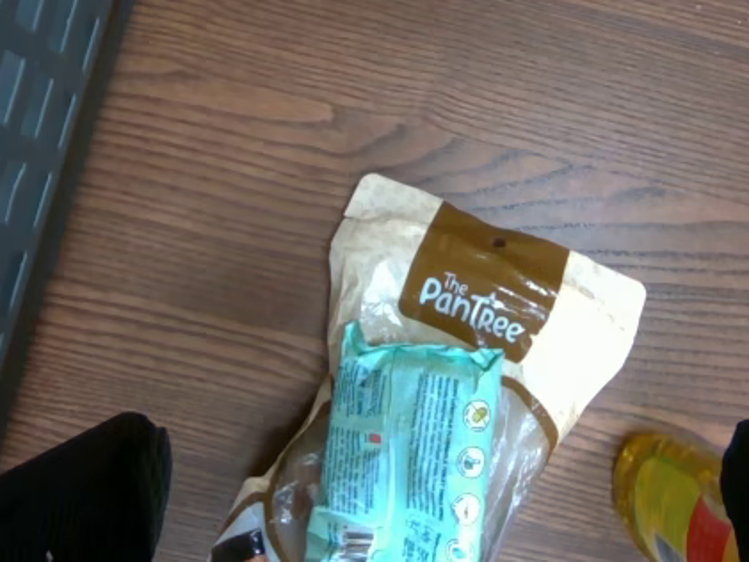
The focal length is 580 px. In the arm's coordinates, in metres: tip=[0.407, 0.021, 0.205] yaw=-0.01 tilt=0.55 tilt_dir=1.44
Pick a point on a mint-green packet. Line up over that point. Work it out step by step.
Mint-green packet: at (401, 509)
Going straight down, the gripper lands at: (405, 354)
Offset right in the picture ≈ -0.001 m
Offset up in the picture ≈ -0.066 m
Picture right, in the arm's axes = (cos(yaw), sin(yaw)) = (cos(-0.01), sin(-0.01)) = (1.000, -0.010)
Picture up, in the arm's axes = (-sin(yaw), cos(yaw)) = (0.010, 1.000)
Move = offset right × picture right + offset up × picture up = -0.001 × (1.000, -0.010) + (-0.066) × (0.010, 1.000) = (-0.002, -0.066) m
Target = tip + move = (0.407, 0.021) + (-0.002, -0.066) = (0.405, -0.045) m
Length of the move = √((-0.002)² + (-0.066)²) = 0.066 m
Lined up before the move (within 0.02 m)? 0.066 ≥ 0.02, so no
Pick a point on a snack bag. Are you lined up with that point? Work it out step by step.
Snack bag: at (447, 280)
Going straight down, the gripper lands at: (405, 354)
Offset right in the picture ≈ 0.020 m
Offset up in the picture ≈ 0.033 m
Picture right, in the arm's axes = (cos(yaw), sin(yaw)) = (cos(-0.01), sin(-0.01)) = (1.000, -0.010)
Picture up, in the arm's axes = (-sin(yaw), cos(yaw)) = (0.010, 1.000)
Move = offset right × picture right + offset up × picture up = 0.020 × (1.000, -0.010) + 0.033 × (0.010, 1.000) = (0.020, 0.033) m
Target = tip + move = (0.407, 0.021) + (0.020, 0.033) = (0.427, 0.054) m
Length of the move = √(0.020² + 0.033²) = 0.039 m
Lined up (within 0.02 m)? 0.039 ≥ 0.02, so no
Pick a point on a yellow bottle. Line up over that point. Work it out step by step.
Yellow bottle: at (666, 479)
Going straight down, the gripper lands at: (405, 354)
Offset right in the picture ≈ 0.120 m
Offset up in the picture ≈ -0.057 m
Picture right, in the arm's axes = (cos(yaw), sin(yaw)) = (cos(-0.01), sin(-0.01)) = (1.000, -0.010)
Picture up, in the arm's axes = (-sin(yaw), cos(yaw)) = (0.010, 1.000)
Move = offset right × picture right + offset up × picture up = 0.120 × (1.000, -0.010) + (-0.057) × (0.010, 1.000) = (0.119, -0.058) m
Target = tip + move = (0.407, 0.021) + (0.119, -0.058) = (0.526, -0.037) m
Length of the move = √(0.119² + (-0.058)²) = 0.132 m
Lined up before the move (within 0.02 m)? 0.132 ≥ 0.02, so no
